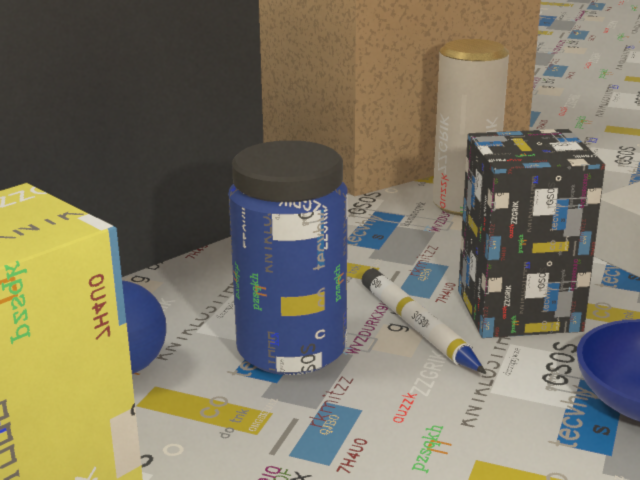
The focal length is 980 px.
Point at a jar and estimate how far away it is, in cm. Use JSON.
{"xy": [289, 255], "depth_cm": 54.6}
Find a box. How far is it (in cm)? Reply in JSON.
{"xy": [528, 231], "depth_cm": 59.3}
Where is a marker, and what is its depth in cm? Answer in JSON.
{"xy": [422, 320], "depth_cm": 61.9}
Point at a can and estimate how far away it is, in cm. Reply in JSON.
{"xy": [465, 110], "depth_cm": 75.4}
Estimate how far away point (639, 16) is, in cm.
143.9
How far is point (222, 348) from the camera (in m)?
0.61
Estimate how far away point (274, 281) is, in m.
0.55
